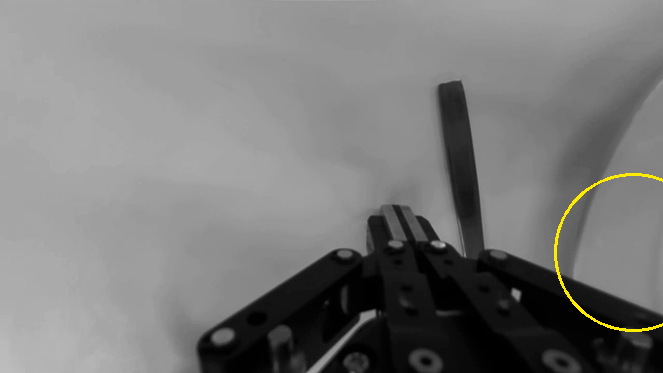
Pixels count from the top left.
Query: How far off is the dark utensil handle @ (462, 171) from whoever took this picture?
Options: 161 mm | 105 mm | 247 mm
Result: 161 mm
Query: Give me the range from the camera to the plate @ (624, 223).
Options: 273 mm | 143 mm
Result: 143 mm
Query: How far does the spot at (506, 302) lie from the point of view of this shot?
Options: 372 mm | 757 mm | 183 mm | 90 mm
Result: 90 mm
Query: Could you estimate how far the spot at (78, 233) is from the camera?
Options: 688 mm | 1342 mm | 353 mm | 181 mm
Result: 181 mm
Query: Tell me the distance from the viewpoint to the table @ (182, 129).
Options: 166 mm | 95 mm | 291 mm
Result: 166 mm
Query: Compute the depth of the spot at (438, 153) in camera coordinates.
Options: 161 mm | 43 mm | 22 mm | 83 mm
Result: 161 mm
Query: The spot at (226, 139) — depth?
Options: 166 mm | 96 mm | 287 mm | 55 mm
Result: 166 mm
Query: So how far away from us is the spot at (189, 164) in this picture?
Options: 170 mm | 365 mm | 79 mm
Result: 170 mm
